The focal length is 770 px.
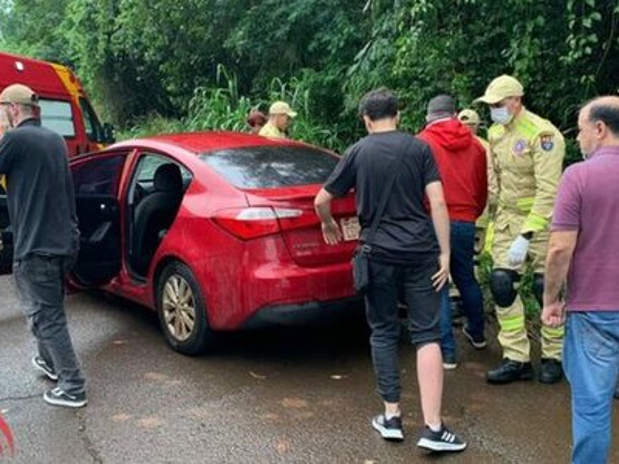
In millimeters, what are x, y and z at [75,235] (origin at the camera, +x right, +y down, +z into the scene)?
(-1389, 23, 4499)

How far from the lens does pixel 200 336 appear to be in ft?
16.0

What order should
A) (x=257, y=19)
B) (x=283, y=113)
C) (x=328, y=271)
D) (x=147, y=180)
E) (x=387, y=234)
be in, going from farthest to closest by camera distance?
(x=257, y=19) > (x=283, y=113) > (x=147, y=180) > (x=328, y=271) > (x=387, y=234)

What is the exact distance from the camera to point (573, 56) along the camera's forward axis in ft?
20.9

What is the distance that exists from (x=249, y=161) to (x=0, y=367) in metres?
2.15

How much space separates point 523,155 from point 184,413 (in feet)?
8.02

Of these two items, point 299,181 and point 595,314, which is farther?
point 299,181

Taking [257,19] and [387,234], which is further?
[257,19]

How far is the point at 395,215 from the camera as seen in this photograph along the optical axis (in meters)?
3.80

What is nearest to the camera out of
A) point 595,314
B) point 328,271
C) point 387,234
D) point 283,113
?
point 595,314

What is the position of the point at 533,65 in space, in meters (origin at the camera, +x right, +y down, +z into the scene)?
(2.00, -1.49, 6.98)

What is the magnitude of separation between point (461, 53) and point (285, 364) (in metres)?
4.26

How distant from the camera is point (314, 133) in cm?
1106

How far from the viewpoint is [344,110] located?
10.9m

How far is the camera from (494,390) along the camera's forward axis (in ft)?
15.0

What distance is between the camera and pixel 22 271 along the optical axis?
4.36m

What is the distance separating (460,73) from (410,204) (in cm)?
463

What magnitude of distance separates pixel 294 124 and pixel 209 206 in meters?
6.50

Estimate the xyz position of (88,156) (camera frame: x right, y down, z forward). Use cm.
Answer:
(-173, -59, 596)

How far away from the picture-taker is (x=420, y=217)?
3.84 m

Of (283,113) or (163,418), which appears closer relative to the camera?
(163,418)

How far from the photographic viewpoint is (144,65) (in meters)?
18.2

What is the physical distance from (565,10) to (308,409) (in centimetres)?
466
